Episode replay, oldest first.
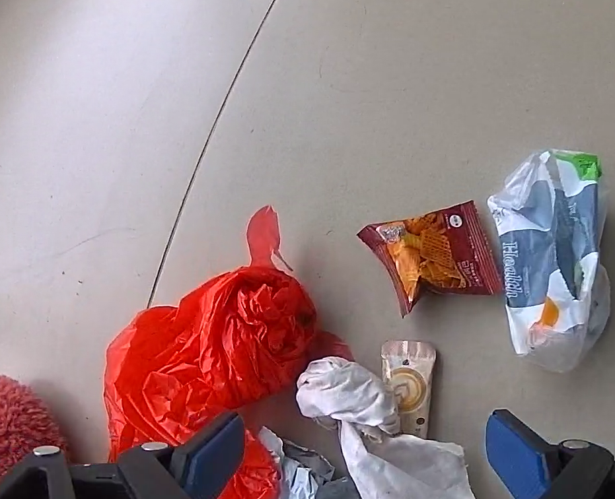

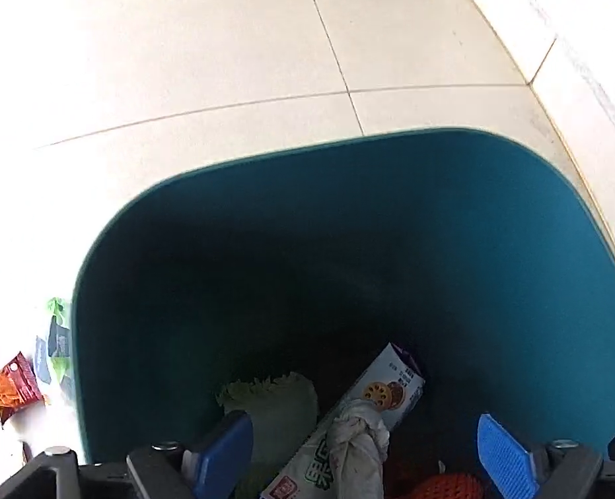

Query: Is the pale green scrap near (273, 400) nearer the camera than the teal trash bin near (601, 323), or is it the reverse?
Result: The teal trash bin
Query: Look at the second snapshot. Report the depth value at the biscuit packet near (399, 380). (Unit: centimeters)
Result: Roughly 37.7 cm
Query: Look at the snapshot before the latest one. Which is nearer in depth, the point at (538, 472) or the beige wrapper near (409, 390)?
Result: The point at (538, 472)
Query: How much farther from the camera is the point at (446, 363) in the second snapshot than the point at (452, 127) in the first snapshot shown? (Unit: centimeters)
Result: 5.6 cm
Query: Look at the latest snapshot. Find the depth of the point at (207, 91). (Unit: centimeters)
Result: Roughly 60.6 cm
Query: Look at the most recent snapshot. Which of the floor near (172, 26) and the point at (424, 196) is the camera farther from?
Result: The floor near (172, 26)
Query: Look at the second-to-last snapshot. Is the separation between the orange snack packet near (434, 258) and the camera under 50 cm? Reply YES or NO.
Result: YES
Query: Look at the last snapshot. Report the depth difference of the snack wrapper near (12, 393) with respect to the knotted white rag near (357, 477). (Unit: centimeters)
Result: Roughly 10.5 cm
